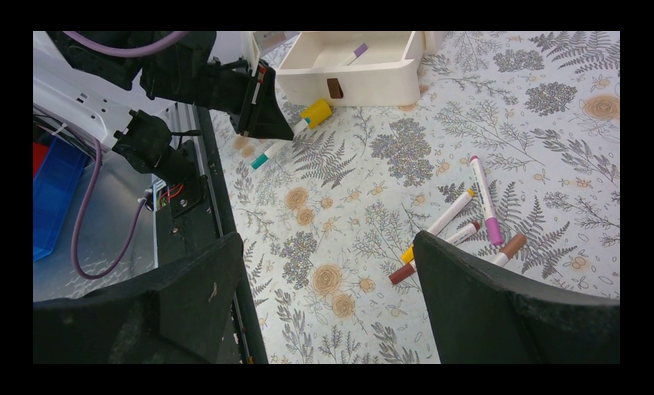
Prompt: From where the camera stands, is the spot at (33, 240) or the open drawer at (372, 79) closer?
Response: The open drawer at (372, 79).

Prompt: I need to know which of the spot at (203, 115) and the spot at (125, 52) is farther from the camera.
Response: The spot at (203, 115).

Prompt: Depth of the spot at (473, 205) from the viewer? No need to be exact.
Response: ~370 mm.

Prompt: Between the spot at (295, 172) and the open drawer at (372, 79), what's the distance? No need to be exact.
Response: ~194 mm.

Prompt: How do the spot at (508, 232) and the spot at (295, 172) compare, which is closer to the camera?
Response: The spot at (508, 232).

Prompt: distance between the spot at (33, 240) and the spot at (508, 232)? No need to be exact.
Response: ~900 mm.

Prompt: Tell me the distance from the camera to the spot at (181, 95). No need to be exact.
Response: ~369 mm.

